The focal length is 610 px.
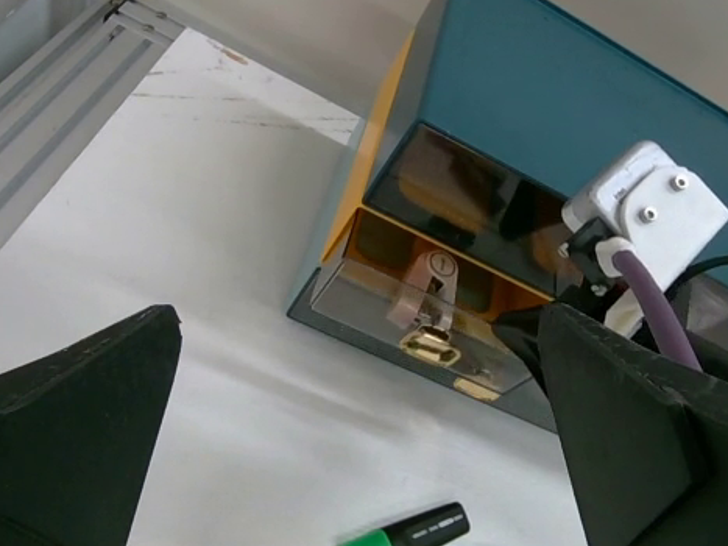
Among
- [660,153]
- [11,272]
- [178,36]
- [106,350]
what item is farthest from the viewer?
[178,36]

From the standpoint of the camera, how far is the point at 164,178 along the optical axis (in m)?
0.521

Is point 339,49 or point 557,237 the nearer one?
point 557,237

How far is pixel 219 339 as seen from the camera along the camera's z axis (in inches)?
18.32

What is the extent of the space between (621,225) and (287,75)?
1.717 feet

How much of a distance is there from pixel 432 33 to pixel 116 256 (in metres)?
0.284

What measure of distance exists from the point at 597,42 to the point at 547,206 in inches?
8.21

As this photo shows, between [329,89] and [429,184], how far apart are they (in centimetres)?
36.5

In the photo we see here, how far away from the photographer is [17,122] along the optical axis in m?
0.503

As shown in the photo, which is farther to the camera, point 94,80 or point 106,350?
point 94,80

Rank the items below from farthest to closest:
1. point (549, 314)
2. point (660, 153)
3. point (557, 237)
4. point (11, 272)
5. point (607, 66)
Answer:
point (607, 66) → point (11, 272) → point (557, 237) → point (660, 153) → point (549, 314)

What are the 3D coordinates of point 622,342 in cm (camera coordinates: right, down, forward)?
(4.8, 1.3, 11.1)

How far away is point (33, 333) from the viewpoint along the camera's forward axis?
1.353 ft

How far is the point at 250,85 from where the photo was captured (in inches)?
24.71

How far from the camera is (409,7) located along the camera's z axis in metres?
0.603

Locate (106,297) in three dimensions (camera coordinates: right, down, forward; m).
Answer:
(-0.186, 0.017, 0.446)

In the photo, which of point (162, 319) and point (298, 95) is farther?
point (298, 95)

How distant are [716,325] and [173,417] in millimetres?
371

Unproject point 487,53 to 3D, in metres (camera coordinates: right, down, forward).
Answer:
(0.081, -0.145, 0.395)

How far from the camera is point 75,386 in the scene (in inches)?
4.08

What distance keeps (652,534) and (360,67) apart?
0.639 meters

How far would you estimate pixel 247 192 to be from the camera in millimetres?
550

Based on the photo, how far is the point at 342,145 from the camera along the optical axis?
2.090 feet
